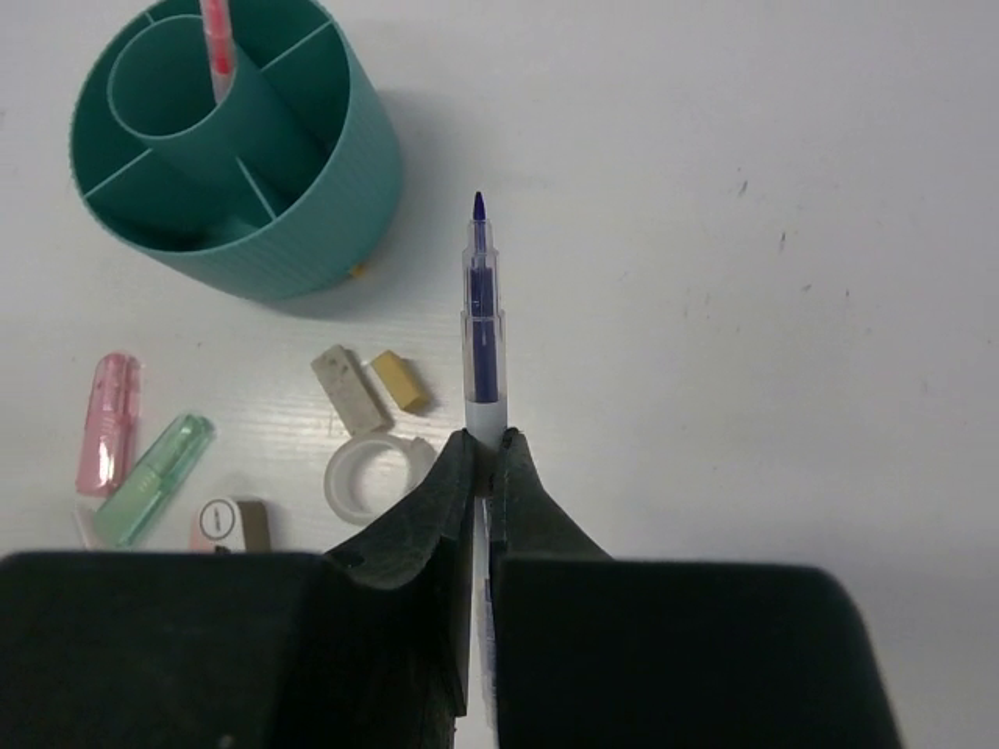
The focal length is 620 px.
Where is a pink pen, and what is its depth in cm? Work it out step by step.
Pixel: (113, 414)
Edge pixels: (99, 497), (121, 353)
Size in the image = √((121 − 99)² + (497 − 353)²) = 146 px
Actual size ≈ 8.5 cm
Distance = focal length × actual size ÷ size in the image = 620 × 8.5 ÷ 146 = 36.1 cm
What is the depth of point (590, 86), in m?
0.365
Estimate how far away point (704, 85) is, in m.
0.355
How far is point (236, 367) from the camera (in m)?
0.363
